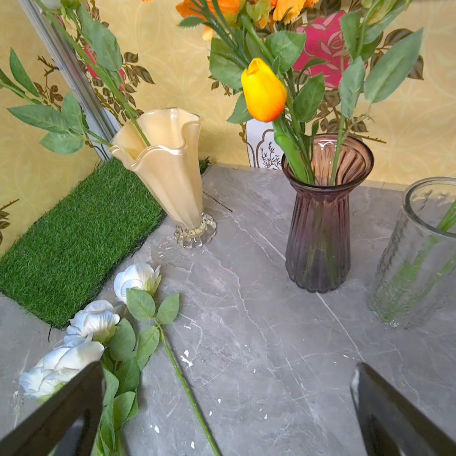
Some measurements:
### Which of the cream-amber vase seen at (166, 165) and the flower seen at (265, 91) sits nearer to my fingertips?
The flower.

### The green stem seen at (178, 372), left or right of the fingertips, and how much, in centimeters?
6.7 centimetres left.

### What forward distance along the gripper's axis separates the fingertips from the green stem seen at (178, 372), in centimeters?
18.4 centimetres.

